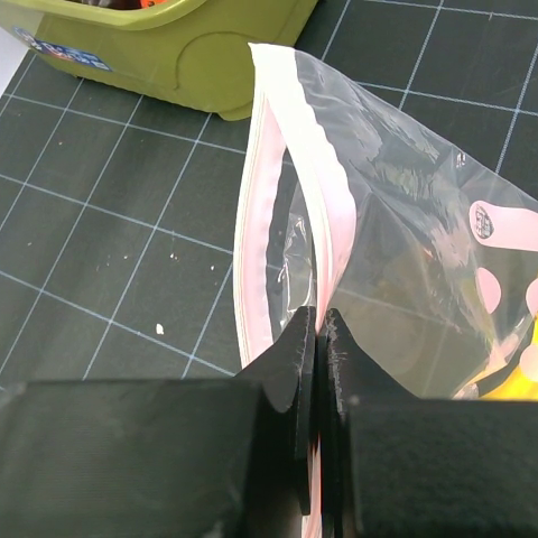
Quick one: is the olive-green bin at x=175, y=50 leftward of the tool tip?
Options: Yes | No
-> Yes
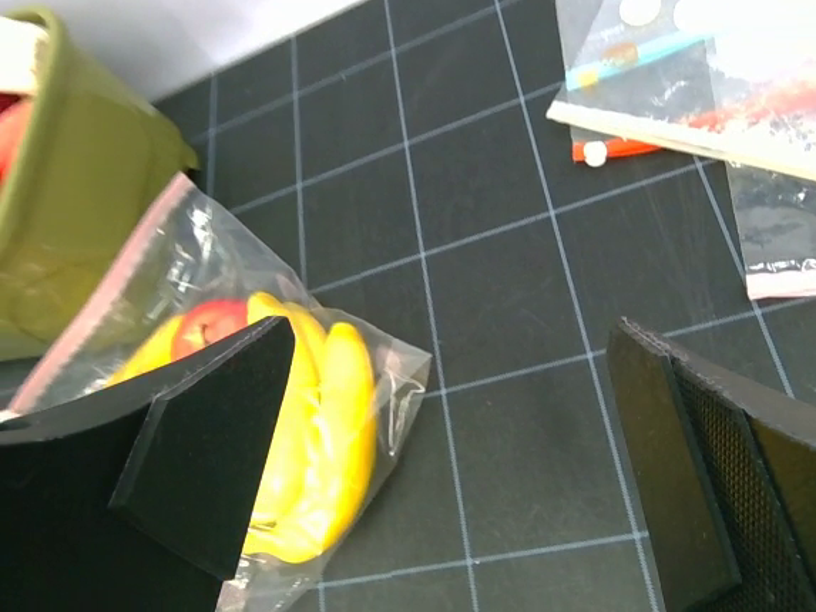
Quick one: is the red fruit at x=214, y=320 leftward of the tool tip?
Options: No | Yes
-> Yes
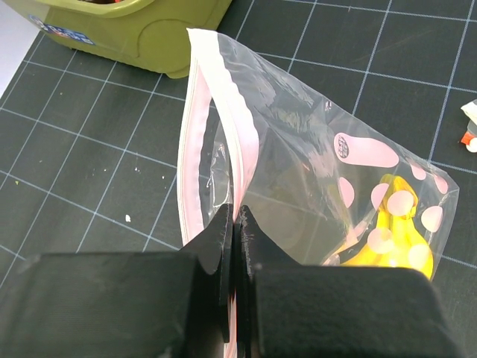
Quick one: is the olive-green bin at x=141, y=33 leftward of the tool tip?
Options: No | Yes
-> Yes
